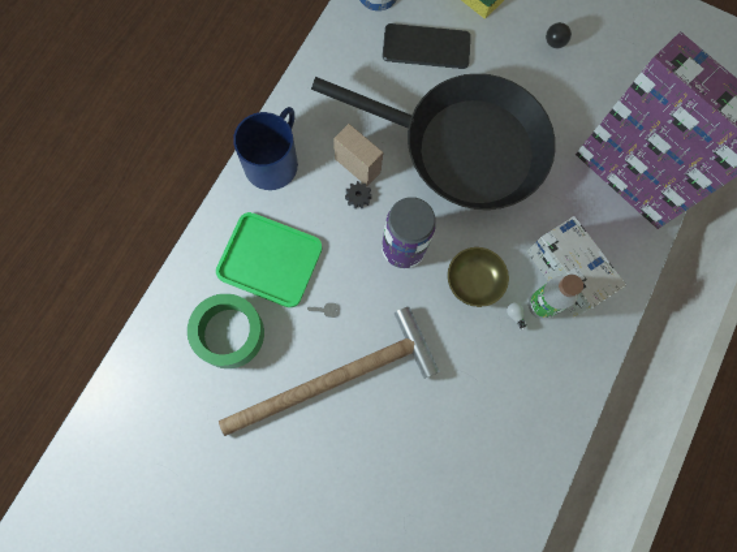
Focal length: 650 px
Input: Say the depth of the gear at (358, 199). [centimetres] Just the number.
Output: 104.7
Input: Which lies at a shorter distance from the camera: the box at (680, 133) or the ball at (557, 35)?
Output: box
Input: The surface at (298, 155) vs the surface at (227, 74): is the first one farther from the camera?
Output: No.
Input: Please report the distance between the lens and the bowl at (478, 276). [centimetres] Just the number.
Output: 103.2
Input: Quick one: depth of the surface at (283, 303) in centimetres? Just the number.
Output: 100.4
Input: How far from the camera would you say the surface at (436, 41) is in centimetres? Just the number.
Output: 112.8
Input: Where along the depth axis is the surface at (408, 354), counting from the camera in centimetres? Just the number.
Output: 98.8
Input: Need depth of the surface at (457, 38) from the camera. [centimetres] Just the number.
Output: 113.0
